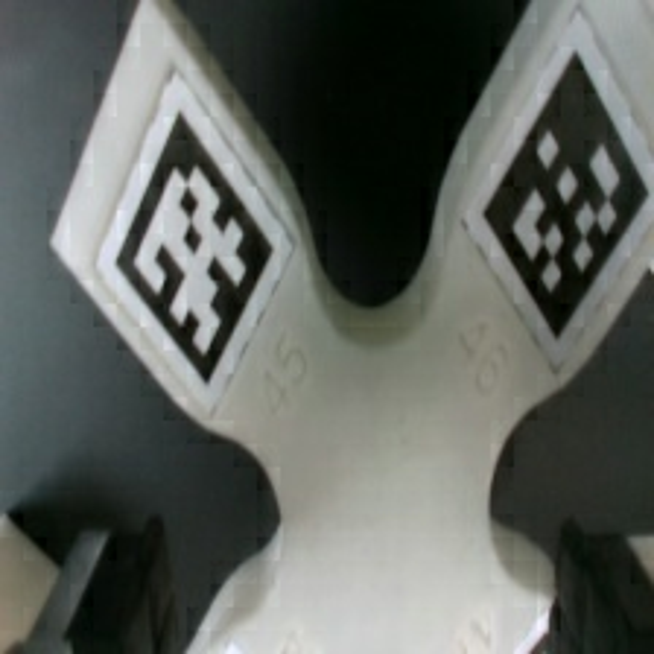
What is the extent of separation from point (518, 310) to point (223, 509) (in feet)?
0.309

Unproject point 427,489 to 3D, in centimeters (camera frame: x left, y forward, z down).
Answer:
(-1.8, 8.7, 1.8)

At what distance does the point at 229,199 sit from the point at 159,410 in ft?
0.220

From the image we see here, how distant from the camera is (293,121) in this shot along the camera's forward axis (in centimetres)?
11.6

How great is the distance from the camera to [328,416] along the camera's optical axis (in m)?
0.086

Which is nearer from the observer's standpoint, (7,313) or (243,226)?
(243,226)

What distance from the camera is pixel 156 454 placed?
136mm

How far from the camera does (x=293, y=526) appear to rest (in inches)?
3.55

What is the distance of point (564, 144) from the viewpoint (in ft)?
0.240

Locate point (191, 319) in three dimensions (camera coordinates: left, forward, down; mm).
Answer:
(26, 84, 0)

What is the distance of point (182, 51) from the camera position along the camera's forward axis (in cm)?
7.8

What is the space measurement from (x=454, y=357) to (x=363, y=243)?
0.045 metres

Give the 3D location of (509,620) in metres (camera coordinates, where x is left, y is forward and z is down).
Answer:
(-0.036, 0.093, 0.034)

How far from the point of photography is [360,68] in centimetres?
11.3

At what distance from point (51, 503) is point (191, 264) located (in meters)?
0.090

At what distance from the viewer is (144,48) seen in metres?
0.077

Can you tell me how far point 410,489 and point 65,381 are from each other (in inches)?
3.99

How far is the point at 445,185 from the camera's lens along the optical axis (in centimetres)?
8.5

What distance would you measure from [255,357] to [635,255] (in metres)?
0.065

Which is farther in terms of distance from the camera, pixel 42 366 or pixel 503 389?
pixel 42 366
